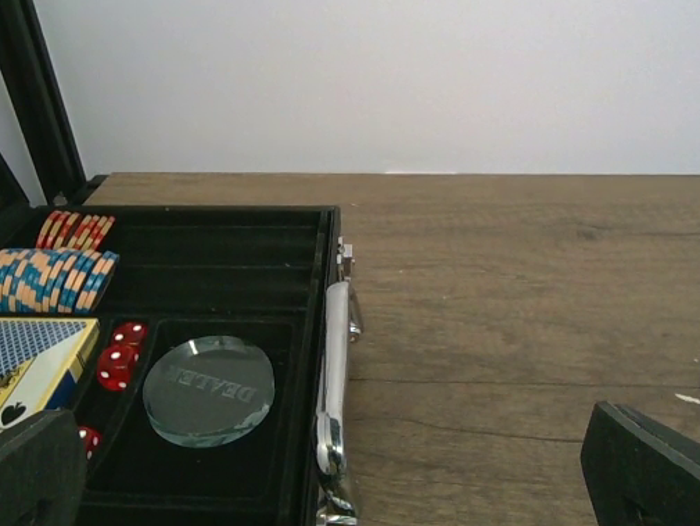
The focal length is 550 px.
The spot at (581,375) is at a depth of 27 cm.
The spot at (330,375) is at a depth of 20 cm.
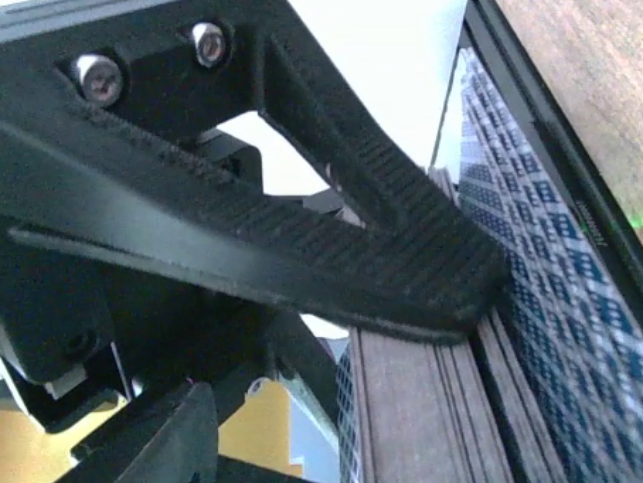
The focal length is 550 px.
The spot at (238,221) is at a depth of 7 cm.
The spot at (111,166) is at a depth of 7 cm.
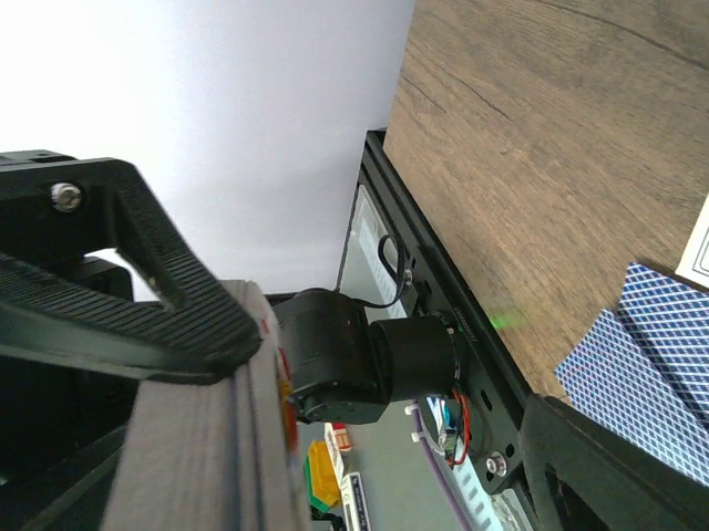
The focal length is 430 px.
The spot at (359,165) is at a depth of 58 cm.
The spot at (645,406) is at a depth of 19 cm.
